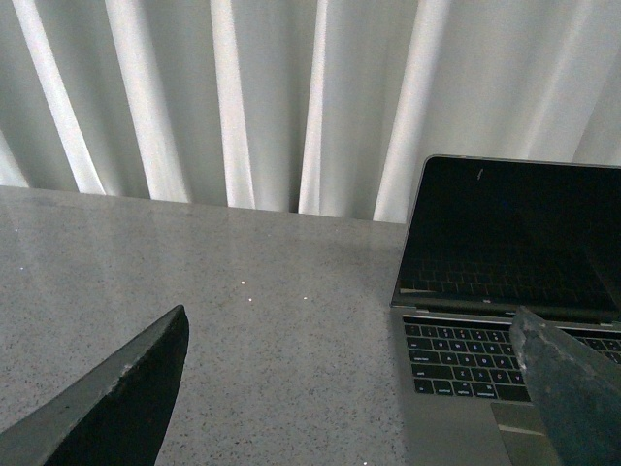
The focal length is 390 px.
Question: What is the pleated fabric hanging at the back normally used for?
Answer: Covering windows or giving privacy

Question: Please tell me the depth of the white pleated curtain near (x=243, y=98) as seen from the camera. [mm] Just the number.
Answer: 554

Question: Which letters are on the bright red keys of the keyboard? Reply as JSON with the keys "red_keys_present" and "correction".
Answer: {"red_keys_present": false, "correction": "The keys are black, not bright red."}

Question: Along the viewing direction, how far away is point (x=581, y=80)? [mm] Just the number.
Answer: 509

Question: Who is nearer to the camera, point (x=108, y=346) or point (x=35, y=240)?
Answer: point (x=108, y=346)

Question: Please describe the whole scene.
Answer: An open laptop with a dark screen sits at the right of a grey speckled surface, partly cut off by the edge of the photo. A pale pleated curtain hangs behind the surface. Two dark gripper fingers reach in from the lower left and lower right, and the right one covers part of the laptop.

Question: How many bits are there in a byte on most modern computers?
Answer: Eight bits

